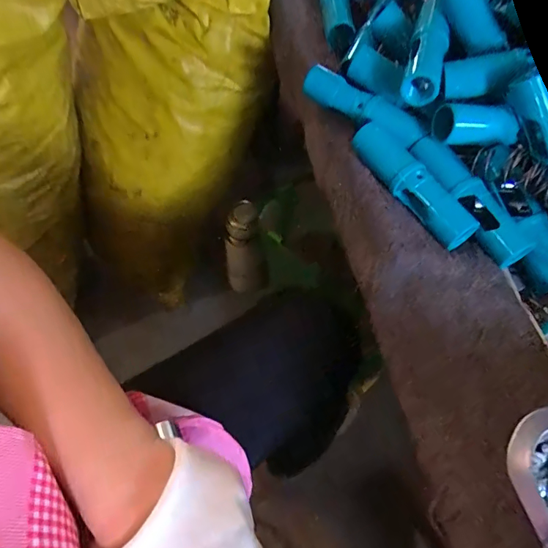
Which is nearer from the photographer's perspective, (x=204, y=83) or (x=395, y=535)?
(x=204, y=83)

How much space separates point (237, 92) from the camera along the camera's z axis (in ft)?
1.80

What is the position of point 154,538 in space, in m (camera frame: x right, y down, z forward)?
(-0.060, 0.132, 0.224)

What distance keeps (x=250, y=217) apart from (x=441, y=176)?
50.6 centimetres

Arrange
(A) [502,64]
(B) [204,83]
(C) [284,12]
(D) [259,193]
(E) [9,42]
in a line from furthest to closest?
(D) [259,193] > (C) [284,12] > (B) [204,83] > (E) [9,42] > (A) [502,64]

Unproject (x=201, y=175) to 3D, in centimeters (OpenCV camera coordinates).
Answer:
(-11.3, -15.4, 69.8)

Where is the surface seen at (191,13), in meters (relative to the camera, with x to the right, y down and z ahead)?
(-0.094, -0.298, 0.511)

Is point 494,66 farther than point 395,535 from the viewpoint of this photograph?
No

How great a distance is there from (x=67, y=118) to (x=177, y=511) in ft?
1.71

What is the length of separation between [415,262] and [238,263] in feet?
1.96

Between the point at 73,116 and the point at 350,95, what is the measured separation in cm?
38.5

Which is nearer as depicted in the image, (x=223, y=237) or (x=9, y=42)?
(x=9, y=42)

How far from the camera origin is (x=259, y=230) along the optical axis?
0.85 m

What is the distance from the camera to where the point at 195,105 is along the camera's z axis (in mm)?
528

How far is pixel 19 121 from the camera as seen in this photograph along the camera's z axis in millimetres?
536

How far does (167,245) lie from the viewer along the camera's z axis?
819 mm

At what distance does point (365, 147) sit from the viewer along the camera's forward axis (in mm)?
366

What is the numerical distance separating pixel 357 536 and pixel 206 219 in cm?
60.0

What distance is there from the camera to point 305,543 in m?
0.75

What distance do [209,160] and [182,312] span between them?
38.0cm

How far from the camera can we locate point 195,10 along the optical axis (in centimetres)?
50.4

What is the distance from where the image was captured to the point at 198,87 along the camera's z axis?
19.83 inches

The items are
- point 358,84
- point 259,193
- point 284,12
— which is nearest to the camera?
point 358,84
